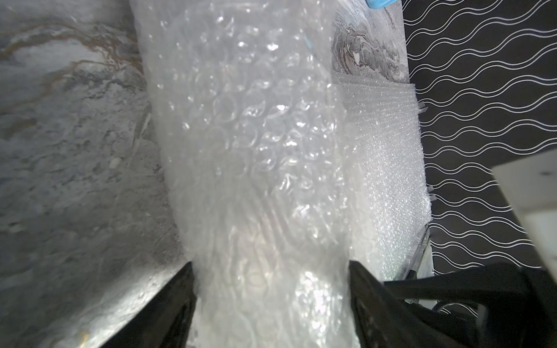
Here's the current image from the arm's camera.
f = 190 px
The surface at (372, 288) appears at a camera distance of 75 mm.
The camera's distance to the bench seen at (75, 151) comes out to 89 mm.
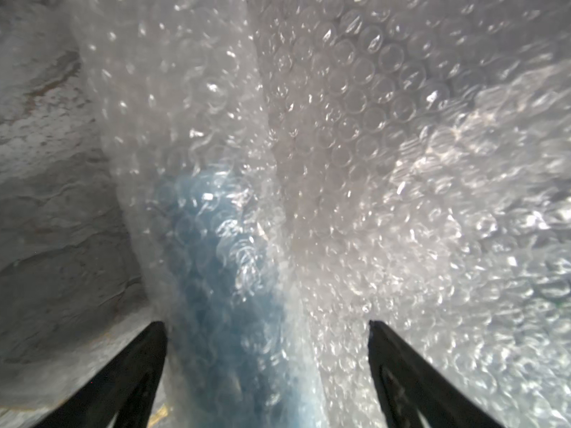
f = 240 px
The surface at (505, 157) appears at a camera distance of 89 mm.
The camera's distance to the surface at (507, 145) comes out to 89 mm.
